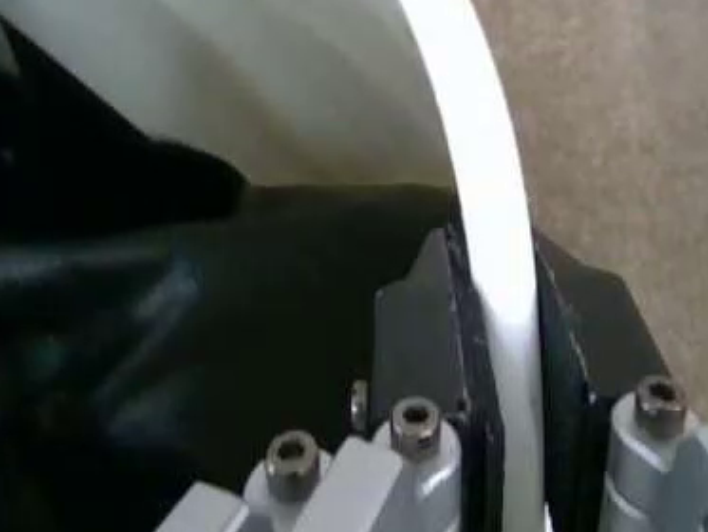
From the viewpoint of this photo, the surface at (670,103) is three hundred fifty-six millimetres away.
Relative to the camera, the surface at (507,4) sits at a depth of four hundred fourteen millimetres.
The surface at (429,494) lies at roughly eighty-one millimetres from the camera.
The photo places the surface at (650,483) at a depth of eighty millimetres.
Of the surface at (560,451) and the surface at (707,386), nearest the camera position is the surface at (560,451).
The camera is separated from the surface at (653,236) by three hundred forty-two millimetres.
